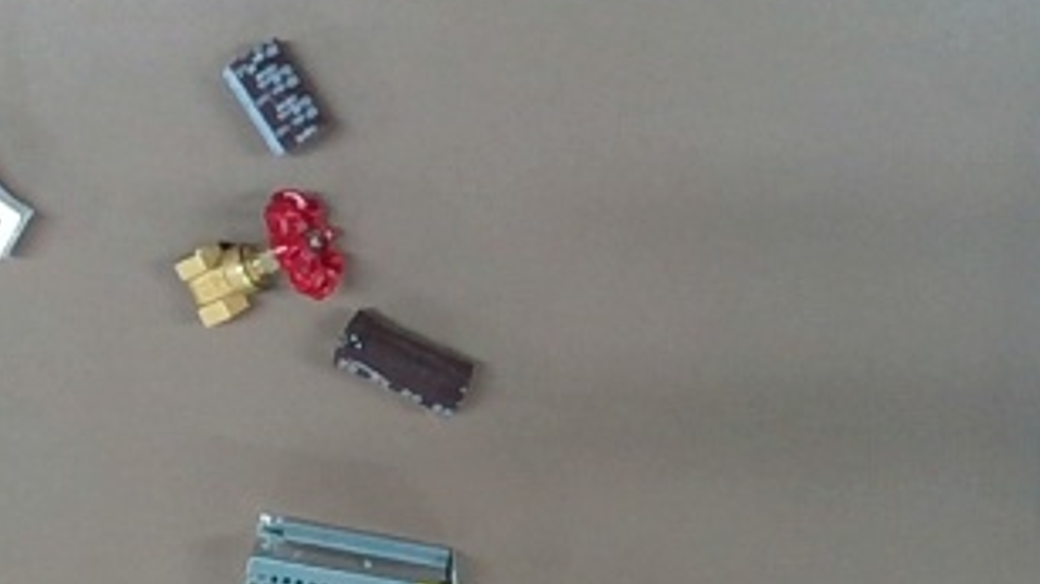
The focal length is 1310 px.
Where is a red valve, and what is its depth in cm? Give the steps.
Position in the image: (302, 241)
Opposite edges: (283, 189), (323, 294)
Size in pixels = √((323 − 283)² + (294 − 189)²) = 112 px
Physical size ≈ 5.0 cm
Distance from the camera = focal length × physical size / size in pixels = 1310 × 5.0 / 112 = 58.5 cm
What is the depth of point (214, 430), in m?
0.647
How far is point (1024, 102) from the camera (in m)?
0.598
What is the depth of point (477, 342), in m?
0.632
